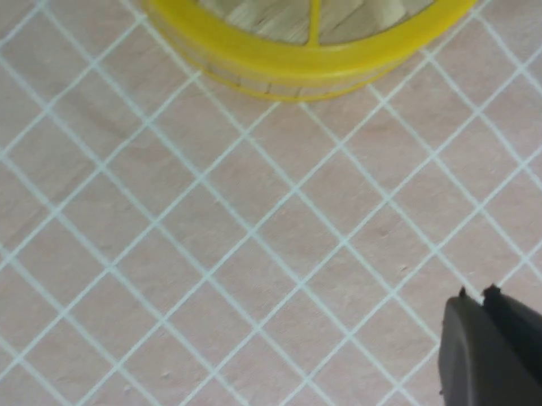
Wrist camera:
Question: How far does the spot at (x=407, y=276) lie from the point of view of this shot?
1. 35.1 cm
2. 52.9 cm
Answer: 1

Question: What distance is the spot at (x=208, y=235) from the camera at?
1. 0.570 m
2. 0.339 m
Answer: 2

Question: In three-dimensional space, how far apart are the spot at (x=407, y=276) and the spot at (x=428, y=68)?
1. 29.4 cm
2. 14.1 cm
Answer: 2

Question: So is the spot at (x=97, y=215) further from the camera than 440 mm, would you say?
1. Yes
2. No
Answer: 2

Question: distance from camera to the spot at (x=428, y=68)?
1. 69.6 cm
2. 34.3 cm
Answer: 2

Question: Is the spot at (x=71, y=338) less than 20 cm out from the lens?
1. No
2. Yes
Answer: 1

